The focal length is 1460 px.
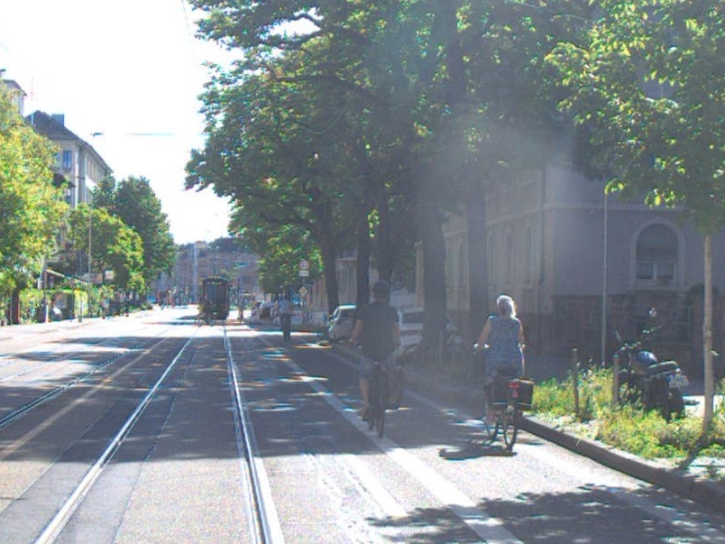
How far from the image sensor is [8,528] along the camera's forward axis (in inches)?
379

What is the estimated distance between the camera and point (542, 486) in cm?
1316

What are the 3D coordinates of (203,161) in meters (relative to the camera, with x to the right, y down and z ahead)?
(-7.04, -4.67, 64.08)

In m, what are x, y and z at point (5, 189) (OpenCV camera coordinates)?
(-16.16, -3.57, 65.14)

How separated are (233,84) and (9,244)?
19696mm

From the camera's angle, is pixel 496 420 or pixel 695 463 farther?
pixel 496 420

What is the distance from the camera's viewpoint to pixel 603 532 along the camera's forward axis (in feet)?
34.5

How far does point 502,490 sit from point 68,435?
595 centimetres

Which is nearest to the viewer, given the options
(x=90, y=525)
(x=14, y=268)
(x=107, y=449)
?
(x=90, y=525)

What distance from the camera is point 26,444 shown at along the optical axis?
49.9 ft

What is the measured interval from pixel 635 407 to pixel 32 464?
784 centimetres

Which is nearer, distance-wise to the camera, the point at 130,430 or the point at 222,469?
the point at 222,469

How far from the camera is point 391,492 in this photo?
11933 millimetres

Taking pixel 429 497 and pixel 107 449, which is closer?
pixel 429 497

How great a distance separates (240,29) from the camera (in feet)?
112

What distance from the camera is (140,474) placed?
42.4 ft

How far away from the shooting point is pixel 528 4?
2925 cm

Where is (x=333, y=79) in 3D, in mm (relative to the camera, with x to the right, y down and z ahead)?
(-751, -4562, 36368)

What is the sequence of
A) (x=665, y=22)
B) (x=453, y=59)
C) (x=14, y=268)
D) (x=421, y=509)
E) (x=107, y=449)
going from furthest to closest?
(x=14, y=268)
(x=453, y=59)
(x=665, y=22)
(x=107, y=449)
(x=421, y=509)

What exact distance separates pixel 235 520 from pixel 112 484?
2.18 m

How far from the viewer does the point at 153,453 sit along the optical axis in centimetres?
1466

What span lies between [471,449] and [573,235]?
1012 inches

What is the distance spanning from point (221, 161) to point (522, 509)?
2089 inches
